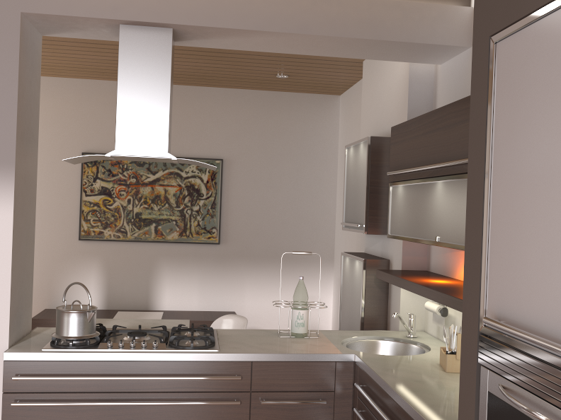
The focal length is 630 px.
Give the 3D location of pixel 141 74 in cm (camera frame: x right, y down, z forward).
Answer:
(-66, -65, 300)

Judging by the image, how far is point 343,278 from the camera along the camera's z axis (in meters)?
4.32

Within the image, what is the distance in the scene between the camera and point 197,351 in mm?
2922

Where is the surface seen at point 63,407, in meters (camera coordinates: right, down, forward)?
(-0.97, 0.88, 2.81)

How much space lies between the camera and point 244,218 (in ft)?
19.5

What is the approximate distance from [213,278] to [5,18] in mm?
3460

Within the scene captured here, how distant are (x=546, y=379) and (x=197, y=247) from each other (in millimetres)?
4759

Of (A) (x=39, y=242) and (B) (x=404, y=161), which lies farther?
(A) (x=39, y=242)

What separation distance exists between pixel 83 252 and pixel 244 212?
59.3 inches

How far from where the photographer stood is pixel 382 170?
12.6 feet

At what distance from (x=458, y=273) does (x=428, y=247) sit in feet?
1.47

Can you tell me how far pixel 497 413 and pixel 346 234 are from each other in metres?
4.12

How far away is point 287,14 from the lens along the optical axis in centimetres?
301

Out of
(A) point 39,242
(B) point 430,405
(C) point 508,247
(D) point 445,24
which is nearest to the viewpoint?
(C) point 508,247

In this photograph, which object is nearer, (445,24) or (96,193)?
(445,24)

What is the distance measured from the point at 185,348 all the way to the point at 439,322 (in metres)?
1.33

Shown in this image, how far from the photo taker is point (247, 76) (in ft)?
17.6

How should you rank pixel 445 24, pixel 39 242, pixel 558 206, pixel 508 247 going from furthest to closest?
pixel 39 242 > pixel 445 24 > pixel 508 247 > pixel 558 206

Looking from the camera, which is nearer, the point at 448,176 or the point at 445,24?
the point at 448,176

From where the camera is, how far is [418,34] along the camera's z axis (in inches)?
122

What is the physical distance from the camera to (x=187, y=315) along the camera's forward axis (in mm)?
5608

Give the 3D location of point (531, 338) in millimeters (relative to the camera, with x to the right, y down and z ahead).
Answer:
(528, 270, 1315)

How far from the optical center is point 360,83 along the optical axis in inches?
208
